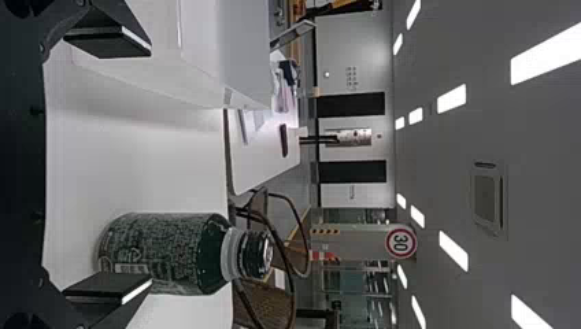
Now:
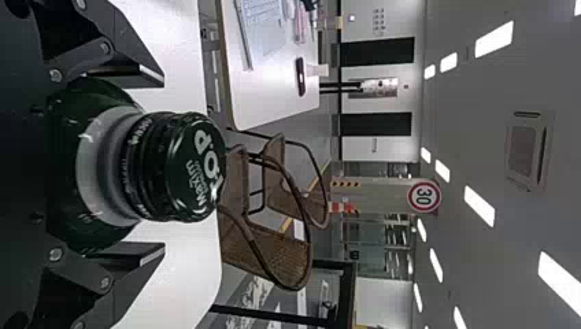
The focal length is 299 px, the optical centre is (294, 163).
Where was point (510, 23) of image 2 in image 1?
[463, 86]
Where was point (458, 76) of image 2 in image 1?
[424, 128]
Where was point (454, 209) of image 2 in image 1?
[431, 254]
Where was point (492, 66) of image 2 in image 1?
[452, 121]
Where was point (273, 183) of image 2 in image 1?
hidden
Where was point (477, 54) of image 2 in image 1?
[439, 110]
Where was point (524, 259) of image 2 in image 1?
[498, 303]
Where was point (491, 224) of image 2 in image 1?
[465, 269]
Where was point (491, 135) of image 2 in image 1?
[457, 182]
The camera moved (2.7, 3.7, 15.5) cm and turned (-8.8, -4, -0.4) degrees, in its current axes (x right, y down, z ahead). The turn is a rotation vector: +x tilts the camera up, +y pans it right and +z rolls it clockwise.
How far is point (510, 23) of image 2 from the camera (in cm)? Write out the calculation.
In image 1: (463, 86)
Lens distortion: small
Corrected for the turn = (463, 86) rotated by (8.8, 4, 0.4) degrees = (503, 31)
Parallax in y = 31 - 23 = 8 px, too small to triangulate
Depth by eye ≈ 356.1 cm
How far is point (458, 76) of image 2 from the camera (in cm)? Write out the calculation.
In image 1: (424, 128)
Lens distortion: small
Corrected for the turn = (424, 128) rotated by (8.8, 4, 0.4) degrees = (455, 79)
Parallax in x = 455 - 458 = -3 px, too small to triangulate
Depth by eye ≈ 535.4 cm
